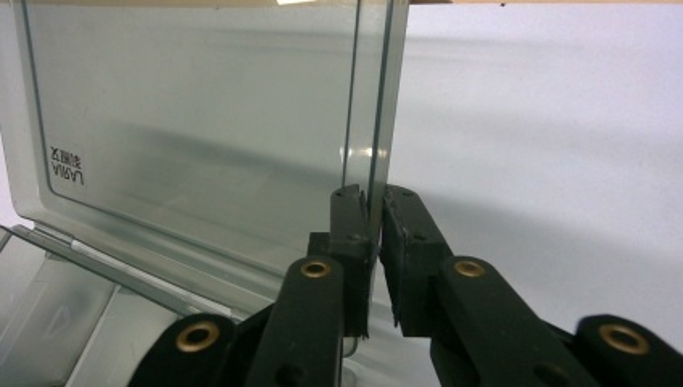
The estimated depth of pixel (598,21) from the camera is 17 cm.
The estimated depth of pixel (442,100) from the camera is 18 cm.
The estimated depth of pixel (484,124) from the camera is 17 cm.
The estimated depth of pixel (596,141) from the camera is 15 cm.
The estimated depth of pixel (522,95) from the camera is 16 cm.
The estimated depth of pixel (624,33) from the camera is 16 cm.
